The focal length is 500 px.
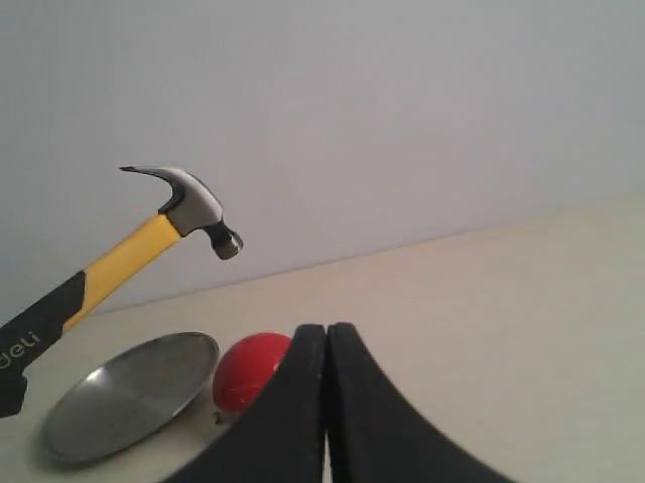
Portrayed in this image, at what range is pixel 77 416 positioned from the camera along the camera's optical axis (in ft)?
1.908

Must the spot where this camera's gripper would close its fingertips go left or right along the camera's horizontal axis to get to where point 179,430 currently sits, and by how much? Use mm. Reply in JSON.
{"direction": "left", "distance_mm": 143}

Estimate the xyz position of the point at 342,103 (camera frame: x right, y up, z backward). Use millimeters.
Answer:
(27, 156, -647)

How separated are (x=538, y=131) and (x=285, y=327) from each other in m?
0.398

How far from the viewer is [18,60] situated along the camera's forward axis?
0.705m

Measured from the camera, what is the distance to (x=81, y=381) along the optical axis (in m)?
0.640

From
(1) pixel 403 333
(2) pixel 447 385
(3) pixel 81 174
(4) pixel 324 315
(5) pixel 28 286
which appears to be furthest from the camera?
(5) pixel 28 286

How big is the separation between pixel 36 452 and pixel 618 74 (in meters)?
0.778

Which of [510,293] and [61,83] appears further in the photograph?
[61,83]

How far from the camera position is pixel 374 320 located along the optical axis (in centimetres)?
57.0

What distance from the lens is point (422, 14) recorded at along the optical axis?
0.585 meters

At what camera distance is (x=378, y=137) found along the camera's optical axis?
2.163 ft

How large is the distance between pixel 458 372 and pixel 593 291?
16.6 cm

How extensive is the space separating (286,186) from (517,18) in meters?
0.358

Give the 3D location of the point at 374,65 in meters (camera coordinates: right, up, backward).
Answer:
(0.066, 0.195, -0.619)

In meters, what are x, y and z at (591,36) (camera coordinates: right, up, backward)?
(0.304, 0.210, -0.566)

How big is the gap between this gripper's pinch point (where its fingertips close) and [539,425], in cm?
31.1

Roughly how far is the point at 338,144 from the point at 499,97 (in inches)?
8.27

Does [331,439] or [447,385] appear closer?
[331,439]

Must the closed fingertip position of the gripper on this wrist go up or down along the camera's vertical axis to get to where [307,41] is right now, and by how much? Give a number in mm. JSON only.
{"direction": "up", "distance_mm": 259}

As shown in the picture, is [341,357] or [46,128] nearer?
[341,357]

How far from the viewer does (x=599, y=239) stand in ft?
1.889

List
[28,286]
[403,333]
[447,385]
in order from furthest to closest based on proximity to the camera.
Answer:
1. [28,286]
2. [403,333]
3. [447,385]

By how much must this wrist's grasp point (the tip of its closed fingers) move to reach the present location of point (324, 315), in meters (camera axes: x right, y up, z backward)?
(0.002, -0.082, -0.497)

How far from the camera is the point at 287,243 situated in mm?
759

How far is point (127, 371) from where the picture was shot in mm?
642

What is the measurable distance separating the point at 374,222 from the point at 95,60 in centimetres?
44.4
